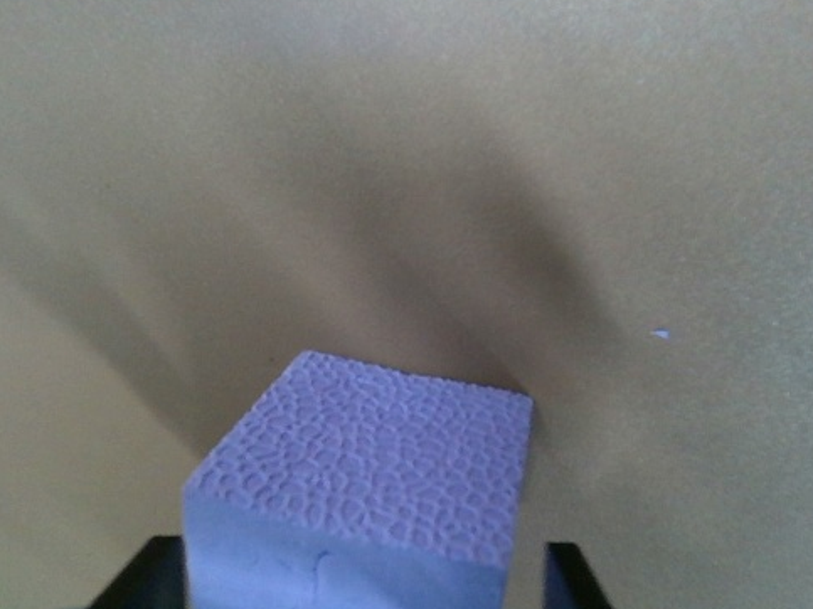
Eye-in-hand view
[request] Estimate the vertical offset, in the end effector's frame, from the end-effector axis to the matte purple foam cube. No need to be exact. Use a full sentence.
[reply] Seen from the wrist camera, the matte purple foam cube sits off the gripper axis vertically, at 0.03 metres up.
